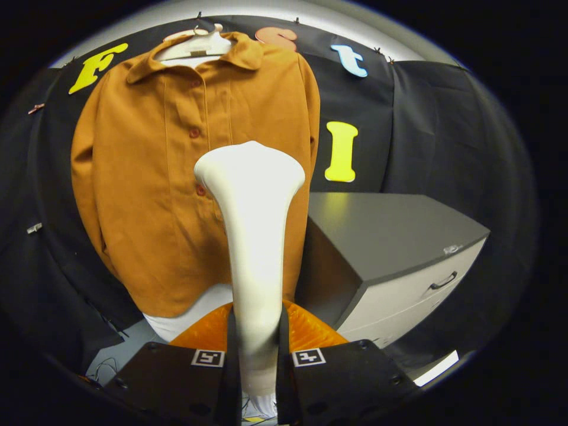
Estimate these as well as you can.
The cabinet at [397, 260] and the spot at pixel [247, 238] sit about 18.5 cm from each other.
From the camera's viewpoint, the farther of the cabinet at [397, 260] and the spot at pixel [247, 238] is the cabinet at [397, 260].
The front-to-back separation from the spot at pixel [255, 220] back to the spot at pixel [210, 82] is 9.4 cm.
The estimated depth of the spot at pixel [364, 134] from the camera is 79.5 cm.
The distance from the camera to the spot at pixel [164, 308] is 27.6 cm.
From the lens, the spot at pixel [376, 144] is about 83.9 cm away.
